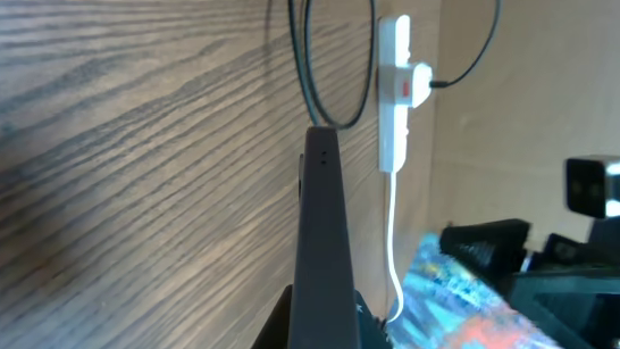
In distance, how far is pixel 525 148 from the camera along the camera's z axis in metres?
0.790

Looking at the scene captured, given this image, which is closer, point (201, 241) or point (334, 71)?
point (201, 241)

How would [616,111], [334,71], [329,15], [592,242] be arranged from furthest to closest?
[616,111]
[334,71]
[329,15]
[592,242]

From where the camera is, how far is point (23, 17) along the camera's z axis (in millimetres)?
134

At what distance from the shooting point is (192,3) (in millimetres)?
197

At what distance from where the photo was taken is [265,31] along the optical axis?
0.255m

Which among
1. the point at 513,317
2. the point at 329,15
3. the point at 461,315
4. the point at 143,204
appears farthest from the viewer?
the point at 461,315

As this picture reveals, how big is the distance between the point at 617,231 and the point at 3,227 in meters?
0.338

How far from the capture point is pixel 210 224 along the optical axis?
0.769 feet

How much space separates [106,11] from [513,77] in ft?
2.603

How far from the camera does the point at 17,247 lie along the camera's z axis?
0.469ft

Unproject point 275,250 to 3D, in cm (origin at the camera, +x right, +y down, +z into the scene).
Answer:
(-2.8, 6.3, 30.9)

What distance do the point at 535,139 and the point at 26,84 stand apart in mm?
868

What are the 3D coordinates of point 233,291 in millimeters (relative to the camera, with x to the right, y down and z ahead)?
(-54, 84, 266)

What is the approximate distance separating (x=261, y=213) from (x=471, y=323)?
3.259 feet

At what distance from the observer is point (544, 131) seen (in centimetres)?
75.7

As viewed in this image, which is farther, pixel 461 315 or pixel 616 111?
pixel 461 315

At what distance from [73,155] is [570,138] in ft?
2.851

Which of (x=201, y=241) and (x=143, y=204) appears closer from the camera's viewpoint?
(x=143, y=204)

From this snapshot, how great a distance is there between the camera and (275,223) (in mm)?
303

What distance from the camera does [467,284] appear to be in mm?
1003

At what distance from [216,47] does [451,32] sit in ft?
2.314

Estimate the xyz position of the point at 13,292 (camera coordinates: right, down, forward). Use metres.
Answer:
(-0.112, 0.045, 0.144)
